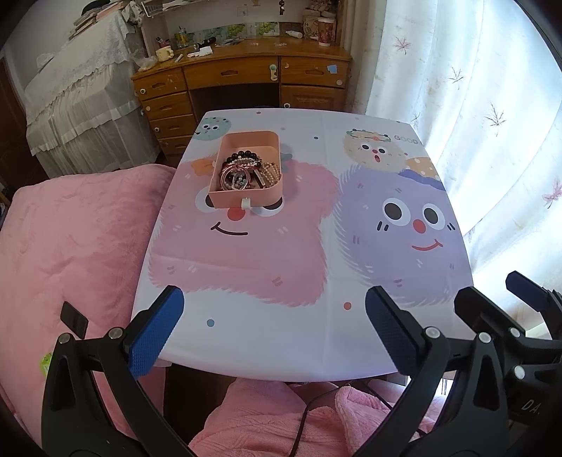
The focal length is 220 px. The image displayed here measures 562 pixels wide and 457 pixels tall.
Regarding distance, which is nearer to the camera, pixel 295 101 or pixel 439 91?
pixel 439 91

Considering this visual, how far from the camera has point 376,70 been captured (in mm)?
557

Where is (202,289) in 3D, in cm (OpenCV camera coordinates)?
(-12.1, 11.4, 32.8)

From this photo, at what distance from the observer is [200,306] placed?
1.029ft

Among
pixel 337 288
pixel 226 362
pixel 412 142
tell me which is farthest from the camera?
pixel 412 142

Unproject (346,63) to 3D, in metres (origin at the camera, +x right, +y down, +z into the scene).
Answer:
(0.339, -0.748, 0.795)

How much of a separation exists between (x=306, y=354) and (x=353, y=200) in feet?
0.96

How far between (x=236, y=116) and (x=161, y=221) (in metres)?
0.38

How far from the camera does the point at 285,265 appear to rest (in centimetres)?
34.7

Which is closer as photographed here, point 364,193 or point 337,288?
point 337,288

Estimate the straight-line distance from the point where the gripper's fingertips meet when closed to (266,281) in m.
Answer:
0.21

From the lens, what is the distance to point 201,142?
0.52 m

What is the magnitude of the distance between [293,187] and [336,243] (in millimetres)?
142

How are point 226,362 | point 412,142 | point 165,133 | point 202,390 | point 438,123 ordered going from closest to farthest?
point 226,362 < point 438,123 < point 412,142 < point 202,390 < point 165,133

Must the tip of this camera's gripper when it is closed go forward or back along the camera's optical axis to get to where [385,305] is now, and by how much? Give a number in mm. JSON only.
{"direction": "back", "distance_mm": 47}

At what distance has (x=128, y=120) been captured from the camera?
103.9 cm

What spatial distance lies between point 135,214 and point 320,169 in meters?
0.57

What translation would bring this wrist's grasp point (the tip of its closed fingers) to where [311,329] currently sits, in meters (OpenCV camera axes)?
(0.053, 0.130, 0.161)

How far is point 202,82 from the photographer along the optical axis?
3.036ft

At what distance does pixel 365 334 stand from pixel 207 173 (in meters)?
0.45

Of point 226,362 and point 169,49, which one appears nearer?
point 226,362

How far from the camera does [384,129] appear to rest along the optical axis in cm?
54.3

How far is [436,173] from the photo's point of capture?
451 millimetres

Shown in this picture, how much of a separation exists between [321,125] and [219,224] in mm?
385

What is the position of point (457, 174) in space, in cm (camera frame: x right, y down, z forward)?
(43.5, -10.9, 37.2)

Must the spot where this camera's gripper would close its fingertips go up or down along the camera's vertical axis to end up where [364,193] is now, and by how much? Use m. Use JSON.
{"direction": "up", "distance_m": 0.089}

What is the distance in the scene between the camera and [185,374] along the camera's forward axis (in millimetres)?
776
